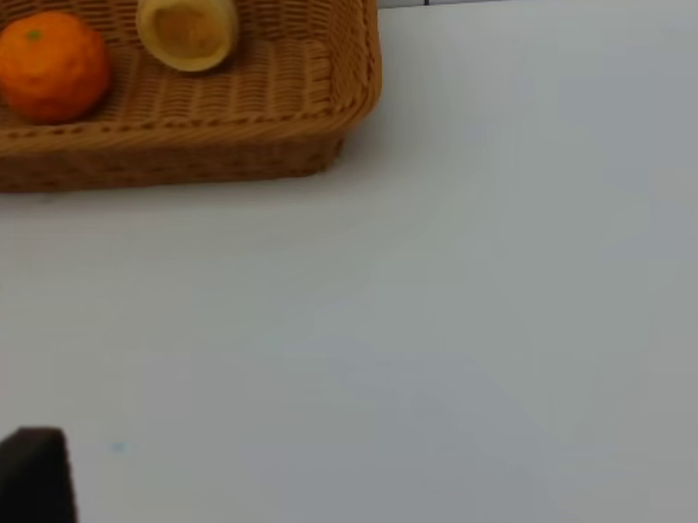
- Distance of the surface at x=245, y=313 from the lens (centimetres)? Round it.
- 47 centimetres
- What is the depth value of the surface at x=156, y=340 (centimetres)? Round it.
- 46 centimetres
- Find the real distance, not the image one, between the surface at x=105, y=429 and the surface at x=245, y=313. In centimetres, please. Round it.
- 9 centimetres
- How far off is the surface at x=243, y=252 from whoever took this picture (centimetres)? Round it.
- 50 centimetres
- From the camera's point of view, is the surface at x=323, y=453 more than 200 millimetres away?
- Yes
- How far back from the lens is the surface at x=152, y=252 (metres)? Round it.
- 0.50 metres
